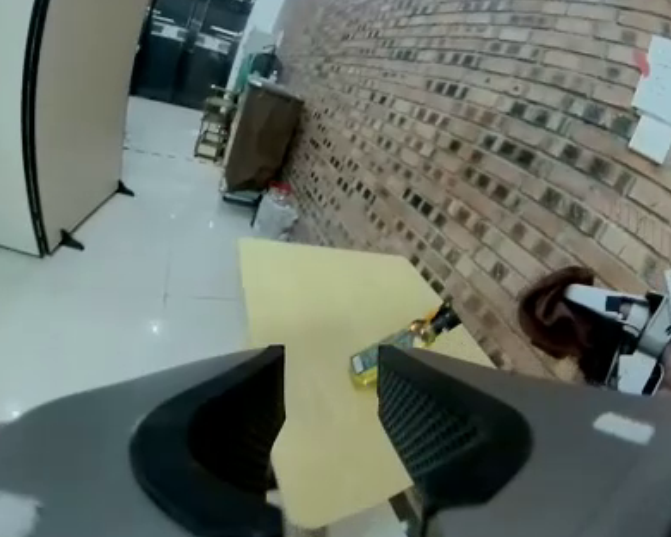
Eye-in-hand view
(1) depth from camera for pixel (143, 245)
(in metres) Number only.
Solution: 1.382
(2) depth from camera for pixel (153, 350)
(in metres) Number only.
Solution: 0.996
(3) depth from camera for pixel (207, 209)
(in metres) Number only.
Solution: 1.961
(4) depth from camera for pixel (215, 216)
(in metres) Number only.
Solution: 1.949
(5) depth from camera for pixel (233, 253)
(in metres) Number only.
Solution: 1.704
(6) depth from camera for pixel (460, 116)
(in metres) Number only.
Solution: 0.735
